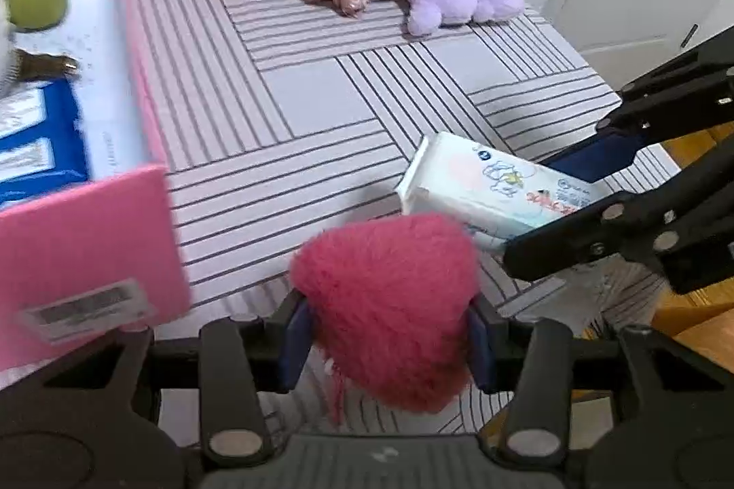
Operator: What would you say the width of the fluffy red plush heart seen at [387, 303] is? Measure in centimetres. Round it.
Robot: About 4 centimetres
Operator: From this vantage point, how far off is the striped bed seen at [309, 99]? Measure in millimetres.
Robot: About 311 millimetres
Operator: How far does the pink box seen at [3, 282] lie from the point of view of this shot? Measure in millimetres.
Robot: About 126 millimetres
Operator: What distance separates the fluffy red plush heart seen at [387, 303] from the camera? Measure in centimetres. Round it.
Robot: About 14 centimetres
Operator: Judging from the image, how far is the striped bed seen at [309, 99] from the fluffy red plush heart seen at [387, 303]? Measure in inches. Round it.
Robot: About 8 inches
